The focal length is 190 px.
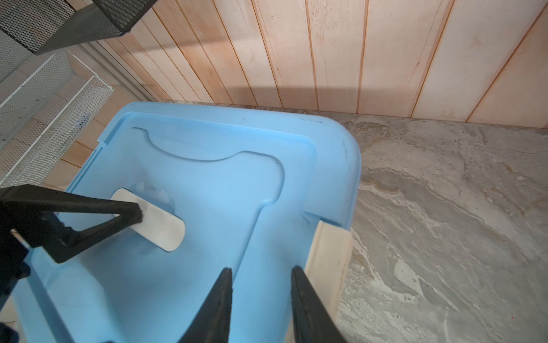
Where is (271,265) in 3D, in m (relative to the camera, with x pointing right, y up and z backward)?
(0.007, -0.056, -0.118)

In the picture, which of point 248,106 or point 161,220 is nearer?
point 161,220

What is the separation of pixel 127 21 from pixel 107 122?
0.521m

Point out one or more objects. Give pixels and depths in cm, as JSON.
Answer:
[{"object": "white latch", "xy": [329, 252], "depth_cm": 10.7}]

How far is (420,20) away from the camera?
0.679 ft

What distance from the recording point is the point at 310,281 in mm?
103

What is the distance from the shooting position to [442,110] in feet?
0.900

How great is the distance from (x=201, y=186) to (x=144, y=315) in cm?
9.2

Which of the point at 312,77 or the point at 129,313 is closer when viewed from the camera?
the point at 129,313

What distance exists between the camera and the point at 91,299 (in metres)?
0.157

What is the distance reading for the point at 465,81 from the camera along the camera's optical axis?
235 mm

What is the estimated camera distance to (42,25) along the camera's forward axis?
0.340 metres

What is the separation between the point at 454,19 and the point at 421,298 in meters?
0.277

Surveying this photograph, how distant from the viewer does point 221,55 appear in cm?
36.9

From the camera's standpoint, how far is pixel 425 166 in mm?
265

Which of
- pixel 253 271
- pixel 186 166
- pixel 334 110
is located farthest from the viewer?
pixel 334 110

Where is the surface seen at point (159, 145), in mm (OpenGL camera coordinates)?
(-112, 23, -213)

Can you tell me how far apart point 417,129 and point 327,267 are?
29.6 cm
